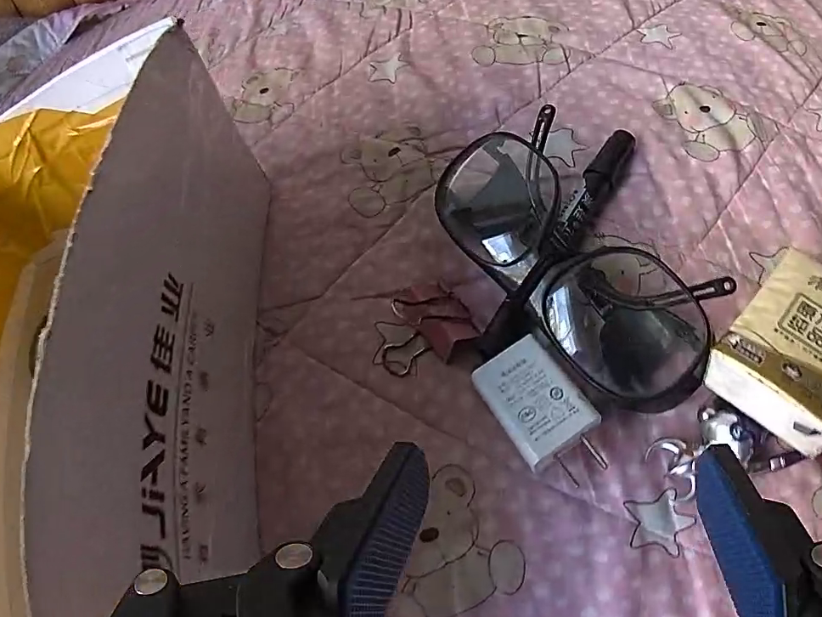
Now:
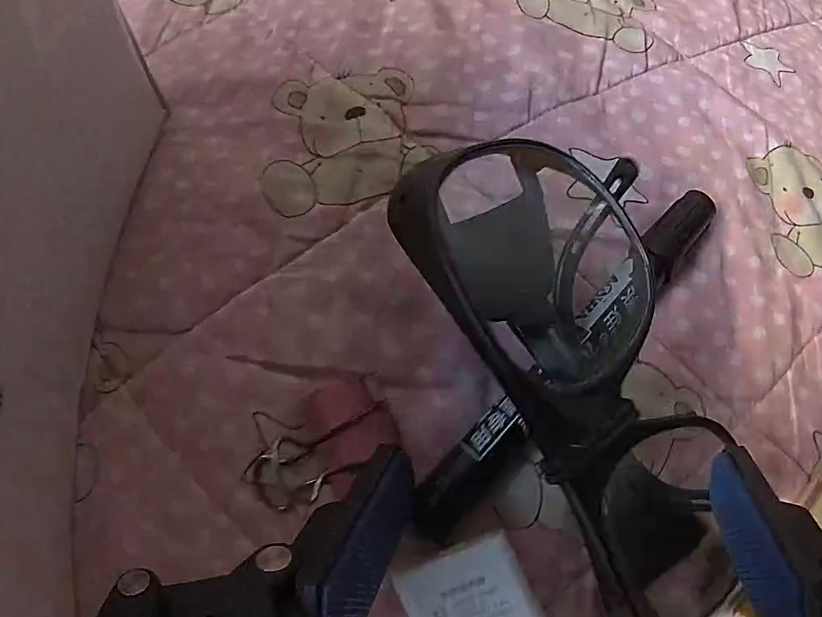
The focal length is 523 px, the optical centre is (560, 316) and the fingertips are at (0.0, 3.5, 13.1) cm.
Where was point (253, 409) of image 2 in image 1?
[374, 321]
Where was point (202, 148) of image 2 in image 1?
[303, 198]
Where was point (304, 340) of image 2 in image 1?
[397, 277]
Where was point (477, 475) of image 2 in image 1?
[514, 313]
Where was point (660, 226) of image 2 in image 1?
[599, 157]
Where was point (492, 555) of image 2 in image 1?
[528, 344]
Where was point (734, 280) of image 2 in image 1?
[660, 175]
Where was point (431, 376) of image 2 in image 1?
[477, 274]
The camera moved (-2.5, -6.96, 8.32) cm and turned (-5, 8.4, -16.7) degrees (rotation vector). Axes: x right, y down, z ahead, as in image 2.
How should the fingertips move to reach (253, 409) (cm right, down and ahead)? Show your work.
In image 1: (374, 321)
Lens distortion: too large to triangulate
Estimated depth ≈ 12.2 cm
Right of the camera ≈ -8.3 cm
Down from the camera ≈ 2.5 cm
From the fingertips = (right, down, depth) - fingertips = (-8.3, 2.5, 12.2) - (0.0, 3.5, 13.1) = (-8.3, -1.0, -0.9) cm
Would the fingertips close on that exact spot? no
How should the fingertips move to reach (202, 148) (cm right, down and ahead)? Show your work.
In image 1: (303, 198)
Lens distortion: large, but it mostly cancels out here
Without the rotation = (303, 198) rotated by (5, -8.4, 16.7) degrees = (250, 47)
Disparity in y = 47 - 148 = -101 px
Pixels from centre = 47 - 316 = -269 px
Depth = (focal length · move down - pixels from centre · move ahead) / disparity = (523 · (-6.96) - (-269) · 8.32) / (-101) = (-3640.08 - (-2238.08)) / (-101) = -1402 / (-101) = 13.9 cm
Right of the camera ≈ -12.1 cm
Down from the camera ≈ -5.7 cm
From the fingertips = (right, down, depth) - fingertips = (-12.1, -5.7, 13.9) - (0.0, 3.5, 13.1) = (-12.1, -9.2, 0.8) cm
Would the fingertips close on that exact spot? no
